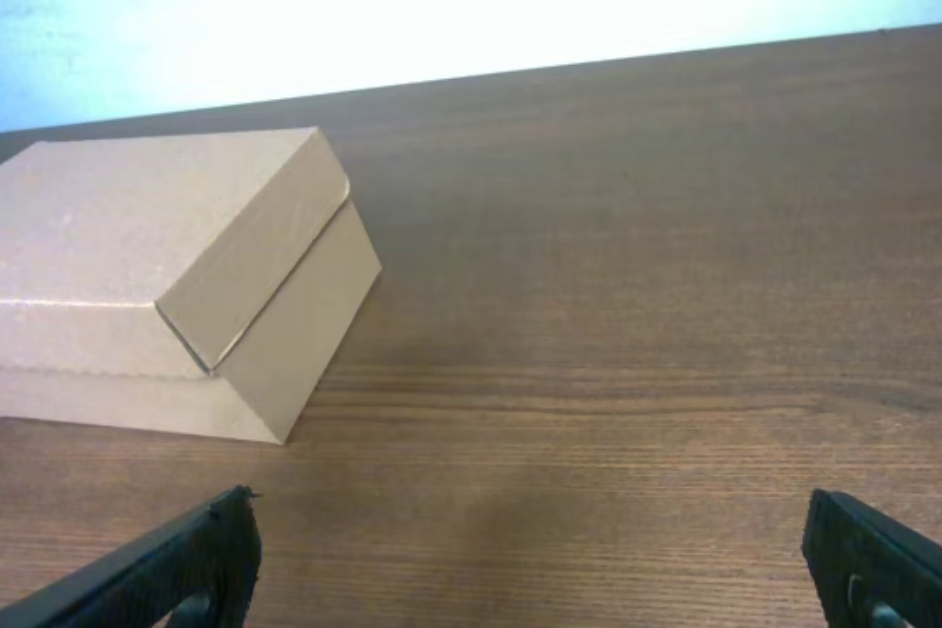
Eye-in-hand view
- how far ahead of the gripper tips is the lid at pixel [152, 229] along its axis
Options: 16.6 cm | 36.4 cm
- 16.6 cm
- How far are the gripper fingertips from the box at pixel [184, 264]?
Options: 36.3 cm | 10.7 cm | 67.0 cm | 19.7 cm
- 19.7 cm
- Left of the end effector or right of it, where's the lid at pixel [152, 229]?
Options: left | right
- left
